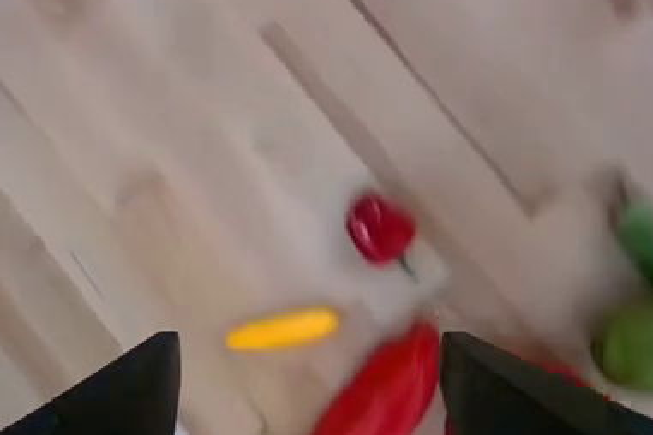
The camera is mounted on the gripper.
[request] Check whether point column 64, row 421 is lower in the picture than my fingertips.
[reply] yes
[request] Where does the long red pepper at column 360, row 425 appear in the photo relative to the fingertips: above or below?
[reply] below
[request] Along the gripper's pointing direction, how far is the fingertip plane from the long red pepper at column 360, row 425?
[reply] 127 mm
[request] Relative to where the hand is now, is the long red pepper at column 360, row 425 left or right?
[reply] right
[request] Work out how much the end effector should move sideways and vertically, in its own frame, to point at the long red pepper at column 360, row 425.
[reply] 33 mm right; 110 mm down
